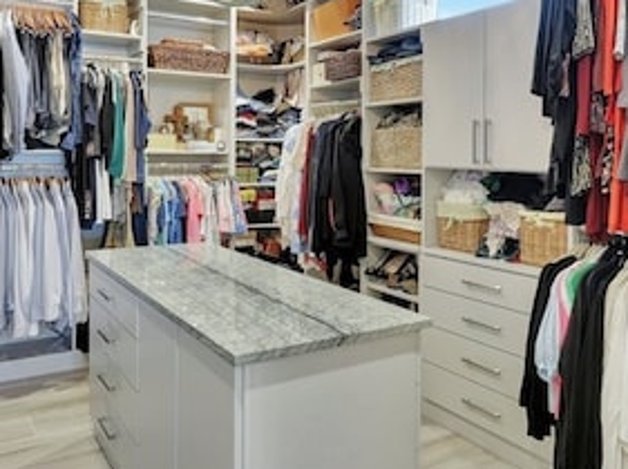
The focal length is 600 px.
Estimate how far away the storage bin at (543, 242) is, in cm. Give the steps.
Edges: (541, 212), (541, 266)
True size: about 21.9 cm
Size in pixels = 266 - 212 = 54 px
Distance = focal length * true size / size in pixels = 600 * 21.9 / 54 = 243.3 cm
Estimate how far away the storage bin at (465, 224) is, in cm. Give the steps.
Edges: (435, 227), (488, 227)
True size: about 24.6 cm
Size in pixels = 488 - 435 = 53 px
Distance = focal length * true size / size in pixels = 600 * 24.6 / 53 = 278.5 cm
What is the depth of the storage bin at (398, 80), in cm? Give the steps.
Edges: (368, 80), (422, 80)
True size: about 29.6 cm
Size in pixels = 422 - 368 = 54 px
Distance = focal length * true size / size in pixels = 600 * 29.6 / 54 = 328.9 cm
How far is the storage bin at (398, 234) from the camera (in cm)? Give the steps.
Edges: (369, 227), (421, 238)
True size: about 28.7 cm
Size in pixels = sqrt((421 - 369)^2 + (238 - 227)^2) = 53 px
Distance = focal length * true size / size in pixels = 600 * 28.7 / 53 = 324.9 cm
